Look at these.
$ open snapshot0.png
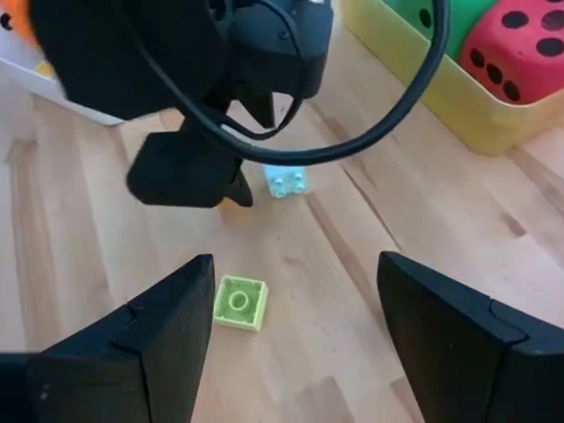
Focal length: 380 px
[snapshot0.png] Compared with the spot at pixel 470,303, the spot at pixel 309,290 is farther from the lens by 8 inches.
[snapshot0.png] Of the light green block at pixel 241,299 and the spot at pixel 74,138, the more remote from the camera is the spot at pixel 74,138.
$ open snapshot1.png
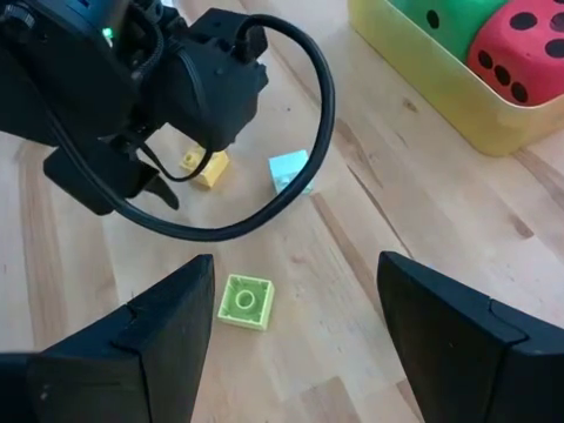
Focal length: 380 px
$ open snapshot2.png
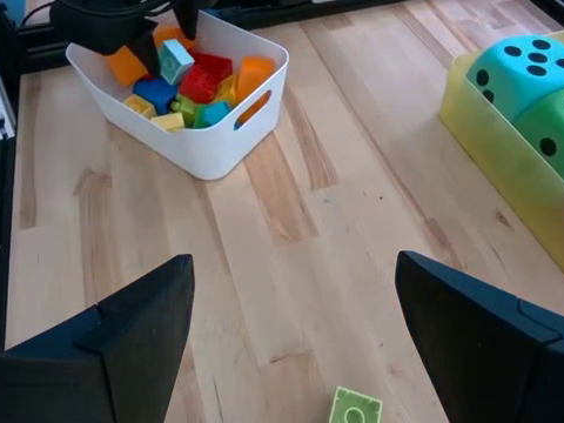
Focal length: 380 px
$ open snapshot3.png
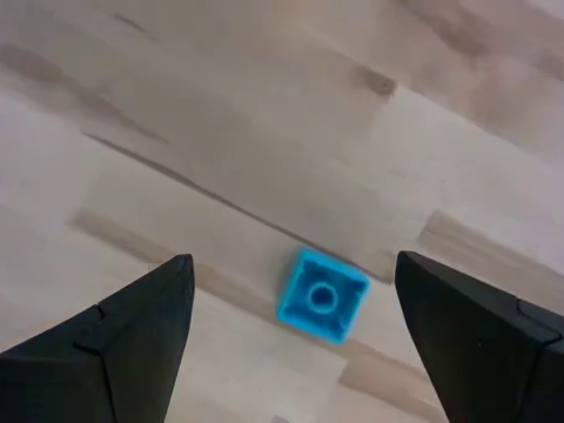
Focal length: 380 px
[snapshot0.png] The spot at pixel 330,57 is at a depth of 16 inches.
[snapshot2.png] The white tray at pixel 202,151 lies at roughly 13 inches from the camera.
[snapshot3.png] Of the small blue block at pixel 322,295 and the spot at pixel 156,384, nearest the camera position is the spot at pixel 156,384.
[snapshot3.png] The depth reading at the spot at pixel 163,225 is 7 inches.
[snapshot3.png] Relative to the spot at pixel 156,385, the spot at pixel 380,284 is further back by 5 inches.
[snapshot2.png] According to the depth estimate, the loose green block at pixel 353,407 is 10 inches from the camera.
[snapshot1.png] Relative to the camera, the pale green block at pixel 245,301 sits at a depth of 11 inches.
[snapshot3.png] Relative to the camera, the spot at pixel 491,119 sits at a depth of 7 inches.
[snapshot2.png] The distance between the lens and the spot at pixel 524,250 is 14 inches.
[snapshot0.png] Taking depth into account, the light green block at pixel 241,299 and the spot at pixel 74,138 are 11 inches apart.
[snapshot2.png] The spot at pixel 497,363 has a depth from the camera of 3 inches.
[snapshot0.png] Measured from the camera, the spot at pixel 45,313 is 12 inches away.
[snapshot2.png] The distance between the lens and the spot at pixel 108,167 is 15 inches.
